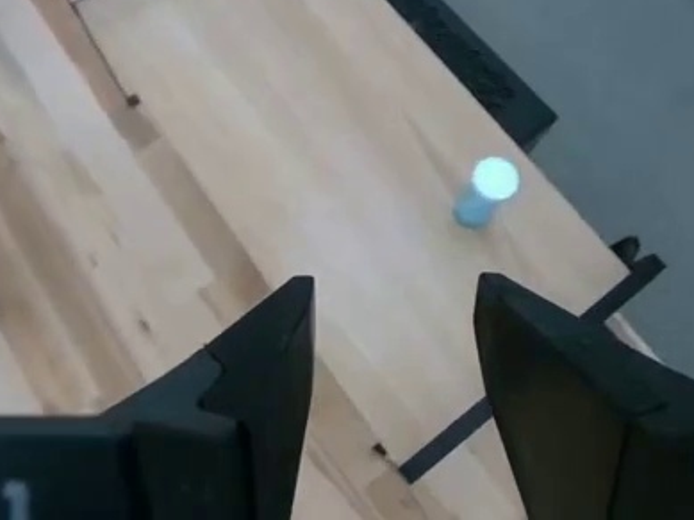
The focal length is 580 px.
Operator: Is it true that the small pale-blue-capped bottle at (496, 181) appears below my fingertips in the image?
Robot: no
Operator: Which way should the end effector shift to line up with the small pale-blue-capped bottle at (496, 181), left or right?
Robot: right
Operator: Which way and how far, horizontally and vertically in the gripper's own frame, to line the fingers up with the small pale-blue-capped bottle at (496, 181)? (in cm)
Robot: 7.7cm to the right and 4.7cm down
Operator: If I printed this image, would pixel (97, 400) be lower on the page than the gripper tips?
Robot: yes
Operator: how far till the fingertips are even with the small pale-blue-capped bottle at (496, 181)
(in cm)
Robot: about 21.5cm
